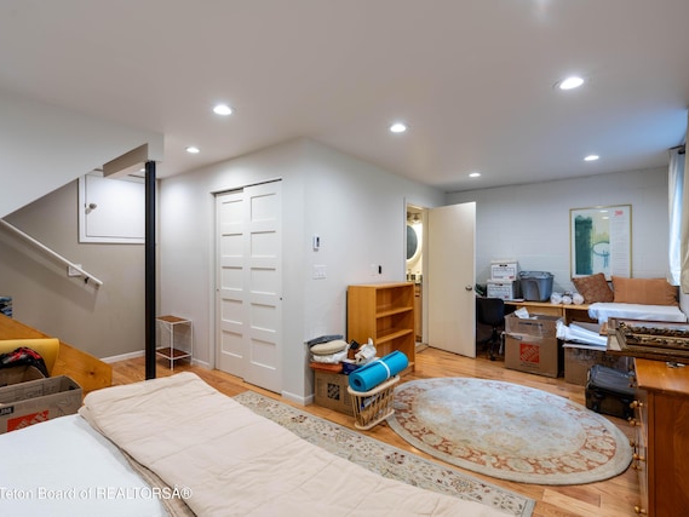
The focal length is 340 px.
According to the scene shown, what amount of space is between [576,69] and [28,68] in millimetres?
3192

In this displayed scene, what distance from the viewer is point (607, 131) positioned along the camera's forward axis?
3005 millimetres

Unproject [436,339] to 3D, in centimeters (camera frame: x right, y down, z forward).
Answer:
(133, 118, 502)

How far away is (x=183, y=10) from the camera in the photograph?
152cm

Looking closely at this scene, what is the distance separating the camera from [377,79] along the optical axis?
2125 millimetres

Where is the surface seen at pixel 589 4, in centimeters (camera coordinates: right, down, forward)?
(105, -110, 151)

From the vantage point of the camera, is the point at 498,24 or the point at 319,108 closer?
the point at 498,24

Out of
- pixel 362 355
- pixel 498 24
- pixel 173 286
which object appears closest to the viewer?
pixel 498 24

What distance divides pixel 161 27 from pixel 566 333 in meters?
4.40

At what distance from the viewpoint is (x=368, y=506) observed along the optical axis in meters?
0.92

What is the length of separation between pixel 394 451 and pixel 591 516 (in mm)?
1097

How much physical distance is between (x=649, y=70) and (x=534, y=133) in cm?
101

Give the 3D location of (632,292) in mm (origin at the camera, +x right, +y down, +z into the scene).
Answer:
(3363, 397, 4103)

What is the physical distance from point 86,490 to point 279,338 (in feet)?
7.61

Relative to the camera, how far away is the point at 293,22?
5.28 ft

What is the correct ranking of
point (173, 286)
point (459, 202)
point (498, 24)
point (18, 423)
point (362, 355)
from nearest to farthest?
point (498, 24)
point (18, 423)
point (362, 355)
point (173, 286)
point (459, 202)

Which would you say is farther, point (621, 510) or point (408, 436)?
point (408, 436)

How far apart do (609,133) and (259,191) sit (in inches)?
128

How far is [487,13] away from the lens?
5.10ft

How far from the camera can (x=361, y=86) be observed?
2.21 metres

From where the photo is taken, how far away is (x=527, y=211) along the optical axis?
502 cm

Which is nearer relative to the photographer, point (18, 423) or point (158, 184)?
point (18, 423)

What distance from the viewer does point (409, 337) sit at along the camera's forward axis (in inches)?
163
